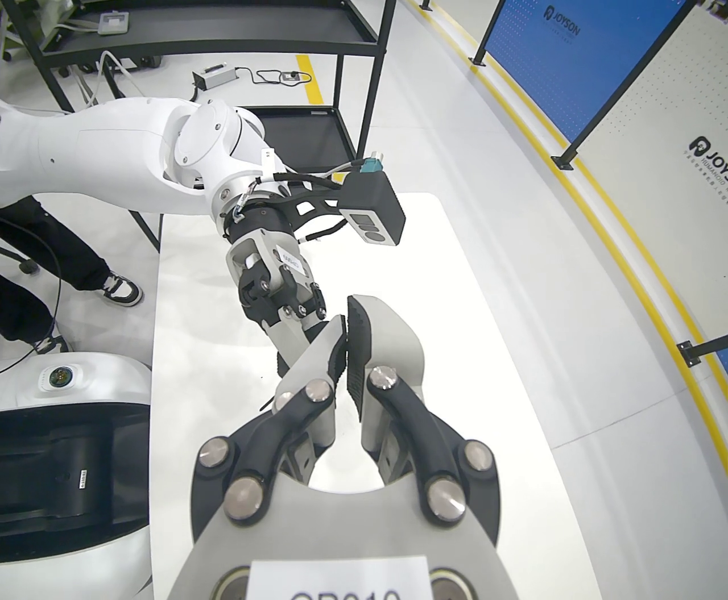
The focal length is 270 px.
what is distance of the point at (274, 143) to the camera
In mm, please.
Close to 862 mm.
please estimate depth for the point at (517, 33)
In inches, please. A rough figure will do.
66 in from the camera.
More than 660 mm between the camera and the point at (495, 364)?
No.
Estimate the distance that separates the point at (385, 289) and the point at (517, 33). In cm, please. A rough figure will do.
Best guess: 229 cm.
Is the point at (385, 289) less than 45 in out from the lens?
Yes.
